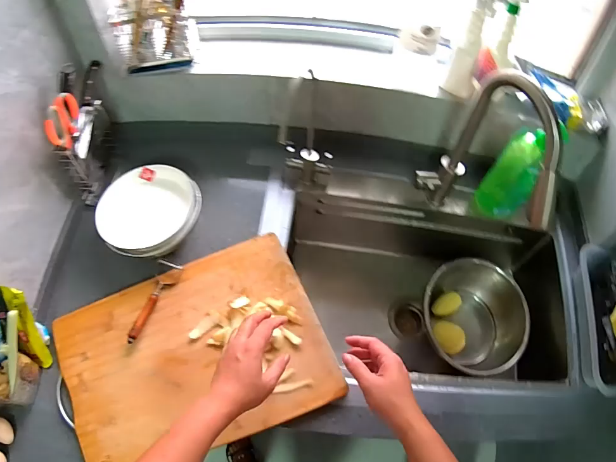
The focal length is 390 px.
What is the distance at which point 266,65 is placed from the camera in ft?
2.42

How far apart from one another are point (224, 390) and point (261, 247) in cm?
33.3

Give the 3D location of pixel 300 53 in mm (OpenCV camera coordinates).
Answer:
(-7, -376, 765)

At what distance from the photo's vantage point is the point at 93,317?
636 mm

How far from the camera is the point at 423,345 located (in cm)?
90.3

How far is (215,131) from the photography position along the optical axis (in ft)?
2.79

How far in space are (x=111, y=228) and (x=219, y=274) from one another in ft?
0.74

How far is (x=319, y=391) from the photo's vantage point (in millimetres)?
598

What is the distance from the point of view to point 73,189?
0.73m

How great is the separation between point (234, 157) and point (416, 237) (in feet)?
2.66

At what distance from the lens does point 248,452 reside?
117.7 centimetres

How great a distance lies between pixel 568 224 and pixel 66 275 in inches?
46.33

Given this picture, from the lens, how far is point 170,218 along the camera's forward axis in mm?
691

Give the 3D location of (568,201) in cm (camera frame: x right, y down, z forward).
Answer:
(66.9, -9.7, 83.8)

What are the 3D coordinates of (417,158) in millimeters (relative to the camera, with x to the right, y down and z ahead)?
(250, -169, 858)

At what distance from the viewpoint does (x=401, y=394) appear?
43.8 cm

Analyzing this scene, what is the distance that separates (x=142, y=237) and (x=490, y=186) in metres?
0.72

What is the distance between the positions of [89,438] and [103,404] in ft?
0.23
